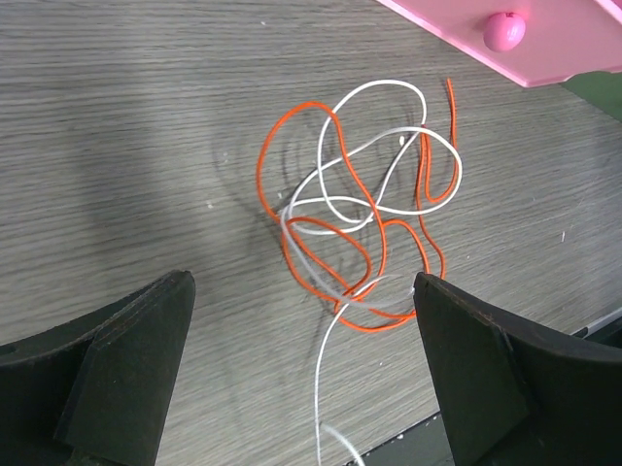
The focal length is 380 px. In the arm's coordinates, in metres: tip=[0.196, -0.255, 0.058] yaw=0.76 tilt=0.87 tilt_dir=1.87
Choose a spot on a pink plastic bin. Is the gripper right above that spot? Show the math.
Pink plastic bin: pixel (573, 36)
Going straight down, the gripper lands at: (262, 262)
Error right in the image ~ 0.144 m
Error up in the image ~ 0.112 m
Image right, in the arm's axes = (cos(yaw), sin(yaw)) = (cos(0.76), sin(0.76)) = (0.725, 0.689)
Image up, in the arm's axes = (-sin(yaw), cos(yaw)) = (-0.689, 0.725)
Move = error right * image right + error up * image up = 0.144 * (0.725, 0.689) + 0.112 * (-0.689, 0.725) = (0.027, 0.180) m
Goal = tip + move = (0.196, -0.255) + (0.027, 0.180) = (0.223, -0.075) m
Length of the move = sqrt(0.027**2 + 0.180**2) = 0.182 m
Lined up (within 0.02 m)? 0.182 >= 0.02, so no
